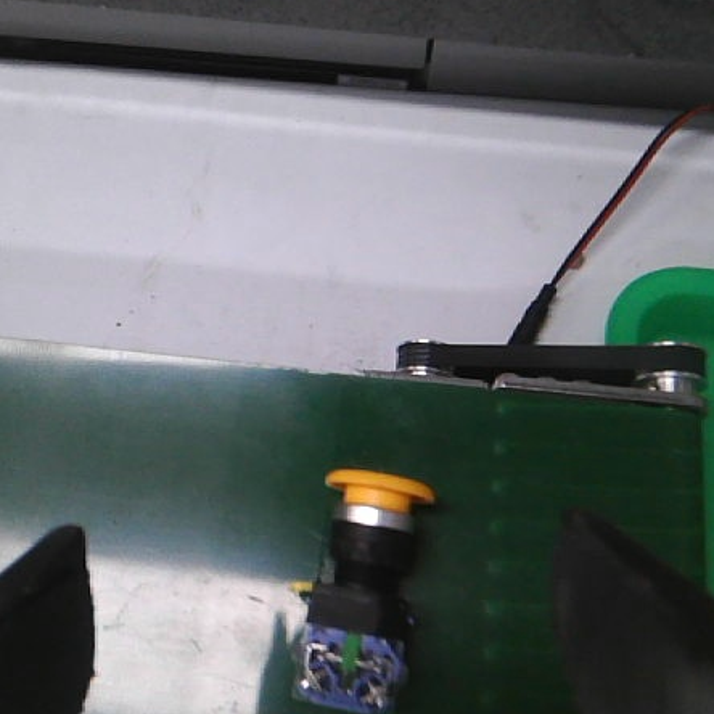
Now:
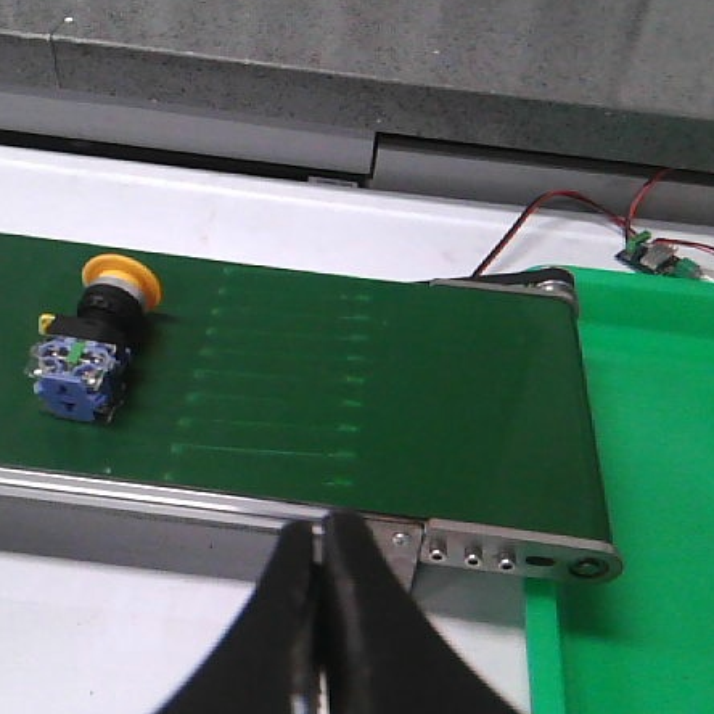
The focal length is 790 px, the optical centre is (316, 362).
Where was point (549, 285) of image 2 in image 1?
[670, 379]
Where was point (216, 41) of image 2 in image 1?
out of view
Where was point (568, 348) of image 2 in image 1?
[692, 506]
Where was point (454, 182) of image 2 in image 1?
[546, 83]
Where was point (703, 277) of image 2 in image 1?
out of view
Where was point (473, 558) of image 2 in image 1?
out of view
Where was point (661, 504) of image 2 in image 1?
out of view
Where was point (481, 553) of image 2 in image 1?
out of view
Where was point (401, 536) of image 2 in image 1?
out of view
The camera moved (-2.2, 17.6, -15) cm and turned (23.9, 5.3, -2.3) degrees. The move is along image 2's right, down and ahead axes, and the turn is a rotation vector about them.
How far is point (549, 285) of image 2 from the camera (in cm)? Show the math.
In image 1: (670, 379)
Lens distortion: small
Corrected for the turn = (670, 379) rotated by (-23.9, -5.3, 2.3) degrees = (609, 740)
Parallax in y = 740 - 285 = 455 px
Pixels from centre = 740 - 362 = 378 px
Depth = (focal length * move down - pixels from centre * move ahead) / parallax = (790 * 17.6 - 378 * (-15)) / 455 = (13904 - (-5670)) / 455 = 19574 / 455 = 43.0 cm
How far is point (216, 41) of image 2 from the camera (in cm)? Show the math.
In image 1: out of view, so can't triangulate
Depth by eye ~ 54.6 cm
